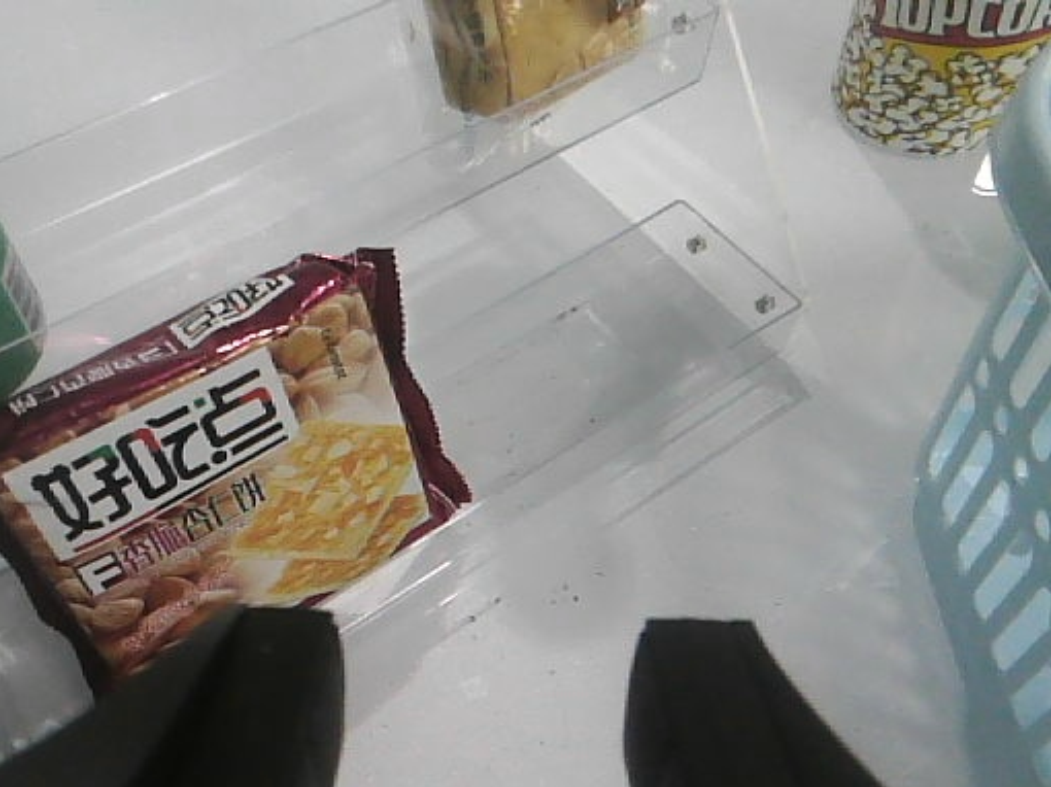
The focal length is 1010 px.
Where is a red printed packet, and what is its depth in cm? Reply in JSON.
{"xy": [246, 454], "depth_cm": 31.2}
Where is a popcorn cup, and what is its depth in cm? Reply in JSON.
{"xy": [928, 73], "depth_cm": 48.6}
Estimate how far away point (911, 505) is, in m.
0.415
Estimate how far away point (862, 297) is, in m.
0.477
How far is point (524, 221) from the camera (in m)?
0.505
